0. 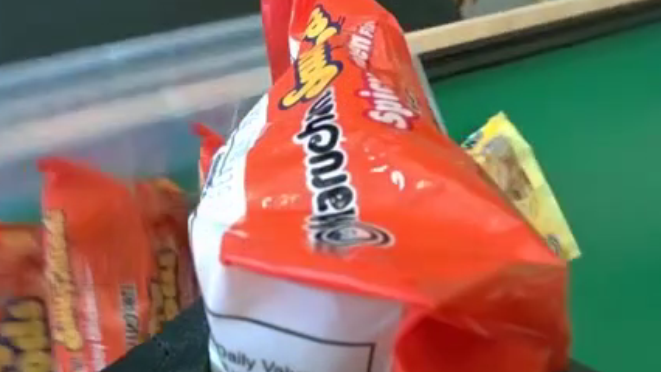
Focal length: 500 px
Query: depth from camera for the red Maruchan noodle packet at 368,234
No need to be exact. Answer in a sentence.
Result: The photo places the red Maruchan noodle packet at 368,234 at a depth of 6 centimetres.
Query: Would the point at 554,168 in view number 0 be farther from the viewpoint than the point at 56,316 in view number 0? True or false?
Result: True
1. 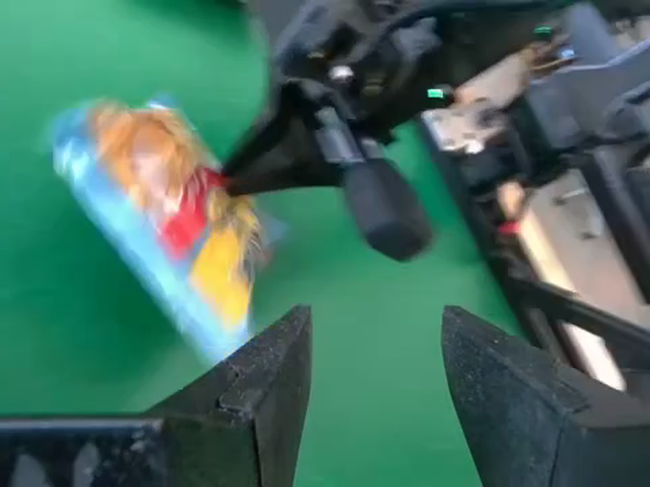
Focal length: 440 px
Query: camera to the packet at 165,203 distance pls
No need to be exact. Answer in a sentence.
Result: The photo places the packet at 165,203 at a depth of 21 centimetres.
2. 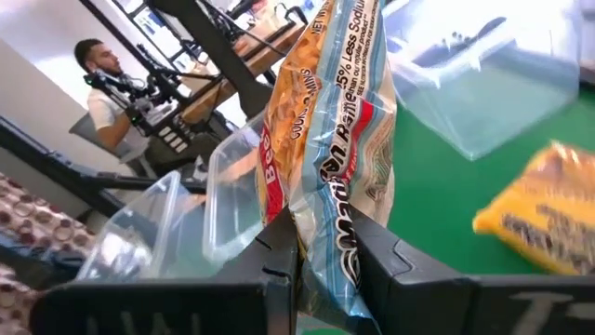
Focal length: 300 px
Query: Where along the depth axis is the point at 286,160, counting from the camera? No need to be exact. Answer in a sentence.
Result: The estimated depth of the point at 286,160 from the camera is 10 centimetres.
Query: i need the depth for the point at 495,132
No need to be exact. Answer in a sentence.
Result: In this image, the depth of the point at 495,132 is roughly 36 centimetres.
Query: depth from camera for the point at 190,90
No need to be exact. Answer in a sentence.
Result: Measured from the camera, the point at 190,90 is 175 centimetres away.
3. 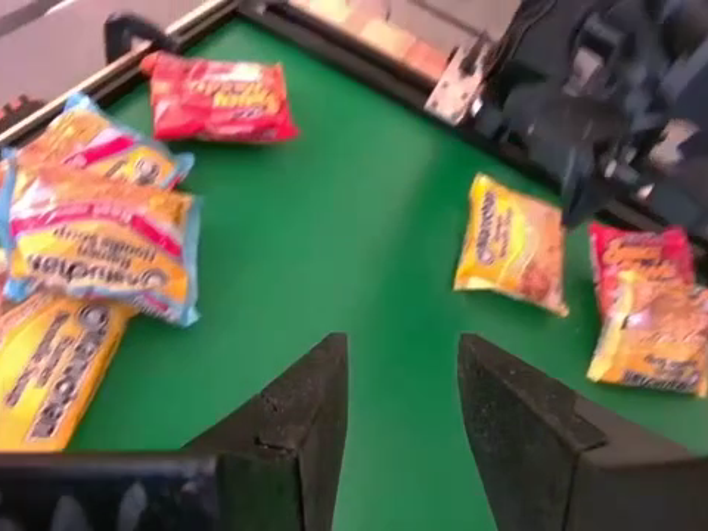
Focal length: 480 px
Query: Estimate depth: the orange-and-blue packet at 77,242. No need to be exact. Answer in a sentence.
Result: Along the camera's viewing axis, the orange-and-blue packet at 77,242 is 33 centimetres out.
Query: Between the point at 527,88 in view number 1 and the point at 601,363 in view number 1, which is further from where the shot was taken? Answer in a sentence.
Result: Out of the point at 601,363 in view number 1 and the point at 527,88 in view number 1, the one further from the camera is the point at 601,363 in view number 1.
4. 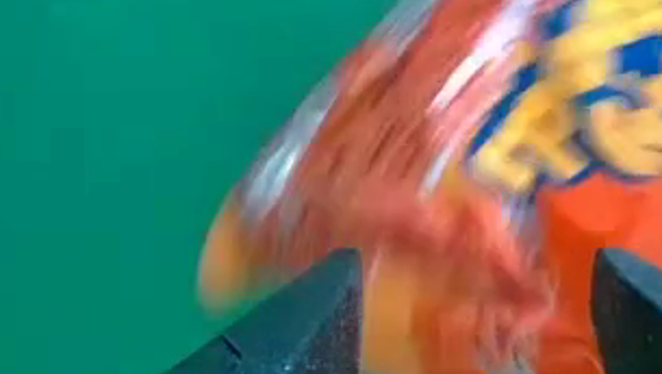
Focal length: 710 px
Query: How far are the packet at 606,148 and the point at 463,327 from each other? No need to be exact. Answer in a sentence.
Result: The point at 463,327 lies at a distance from the packet at 606,148 of about 4 centimetres.
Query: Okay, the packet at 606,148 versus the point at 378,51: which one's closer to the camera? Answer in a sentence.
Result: For the packet at 606,148 versus the point at 378,51, closer to the camera is the packet at 606,148.
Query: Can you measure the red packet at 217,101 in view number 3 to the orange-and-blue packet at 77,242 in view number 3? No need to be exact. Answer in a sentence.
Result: The estimated distance from the orange-and-blue packet at 77,242 in view number 3 to the red packet at 217,101 in view number 3 is 22 centimetres.
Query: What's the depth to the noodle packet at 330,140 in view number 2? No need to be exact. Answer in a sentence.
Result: Looking through the camera, the noodle packet at 330,140 in view number 2 is about 10 centimetres away.
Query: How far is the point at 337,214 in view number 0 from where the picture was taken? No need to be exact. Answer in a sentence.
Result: Along the camera's viewing axis, the point at 337,214 in view number 0 is 7 centimetres out.
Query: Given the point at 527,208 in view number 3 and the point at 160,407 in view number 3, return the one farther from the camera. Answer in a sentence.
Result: Of the two, the point at 527,208 in view number 3 and the point at 160,407 in view number 3, the farther is the point at 527,208 in view number 3.
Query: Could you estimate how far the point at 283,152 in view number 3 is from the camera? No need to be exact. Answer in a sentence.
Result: The camera sees the point at 283,152 in view number 3 at a depth of 53 centimetres.
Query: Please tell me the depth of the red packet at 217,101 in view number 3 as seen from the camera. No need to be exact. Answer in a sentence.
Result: The estimated depth of the red packet at 217,101 in view number 3 from the camera is 49 centimetres.
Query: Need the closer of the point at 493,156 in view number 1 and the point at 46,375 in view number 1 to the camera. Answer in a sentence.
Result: Of the point at 493,156 in view number 1 and the point at 46,375 in view number 1, the lower depth value goes to the point at 46,375 in view number 1.
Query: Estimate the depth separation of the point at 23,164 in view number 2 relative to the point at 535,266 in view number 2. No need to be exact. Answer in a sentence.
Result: Measured from the camera, the point at 23,164 in view number 2 sits behind the point at 535,266 in view number 2 by 25 centimetres.
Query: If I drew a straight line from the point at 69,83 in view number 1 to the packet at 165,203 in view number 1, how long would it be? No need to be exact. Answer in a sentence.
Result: Between the point at 69,83 in view number 1 and the packet at 165,203 in view number 1, the distance is 11 centimetres.
